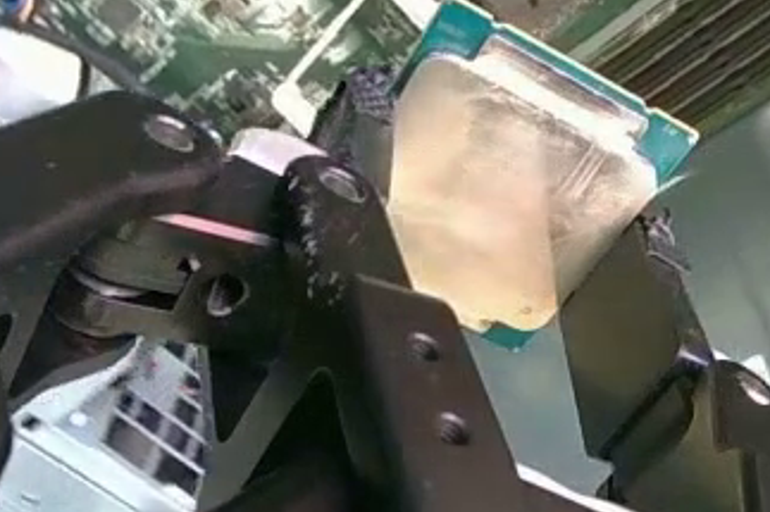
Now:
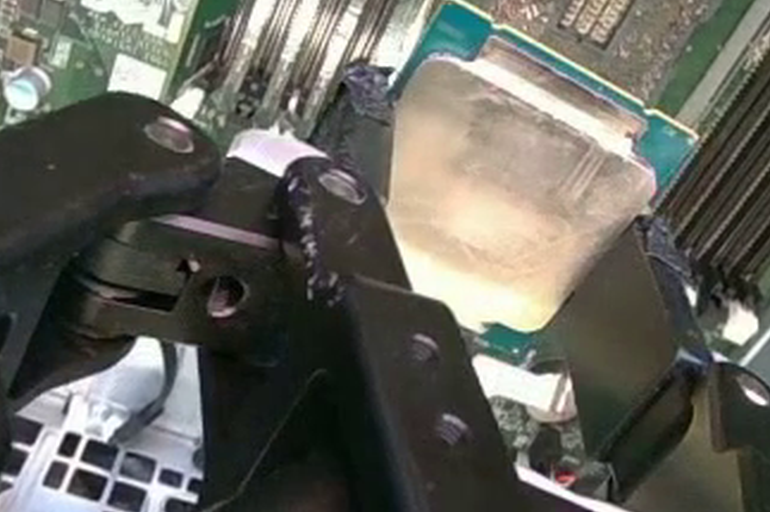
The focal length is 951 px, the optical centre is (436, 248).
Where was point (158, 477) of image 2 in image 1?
hidden
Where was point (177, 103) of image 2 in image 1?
out of view
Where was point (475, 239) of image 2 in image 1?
moved
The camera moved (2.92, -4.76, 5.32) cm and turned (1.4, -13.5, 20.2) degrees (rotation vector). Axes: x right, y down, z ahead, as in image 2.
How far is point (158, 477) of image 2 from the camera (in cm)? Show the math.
Match in image 1: hidden, so can't triangulate
Depth ≈ 31.9 cm
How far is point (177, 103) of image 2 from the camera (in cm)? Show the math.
Match in image 1: out of view, so can't triangulate
Depth ≈ 21.9 cm
